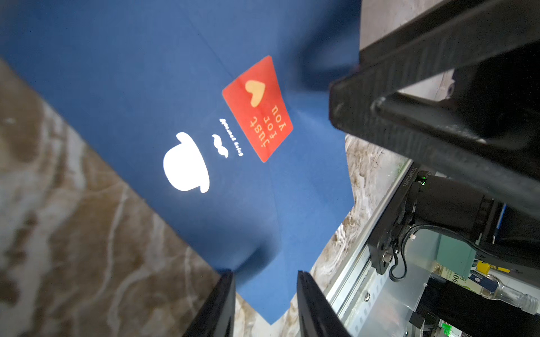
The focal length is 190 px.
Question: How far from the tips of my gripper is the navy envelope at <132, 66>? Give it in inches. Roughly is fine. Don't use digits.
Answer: four inches

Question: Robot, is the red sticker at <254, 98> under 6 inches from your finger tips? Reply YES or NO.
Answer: YES

